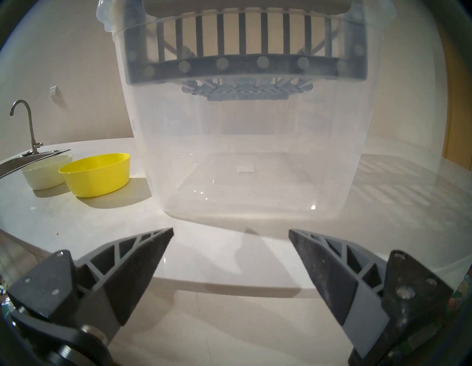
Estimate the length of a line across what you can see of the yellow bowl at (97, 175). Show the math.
Physical span: about 10.0 cm
Edges: (65, 182), (129, 168)
Apparent span = sqrt((129 - 65)^2 + (182 - 168)^2) = 66 px
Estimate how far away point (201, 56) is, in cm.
13.7
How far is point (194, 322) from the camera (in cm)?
10.3
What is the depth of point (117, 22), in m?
0.12
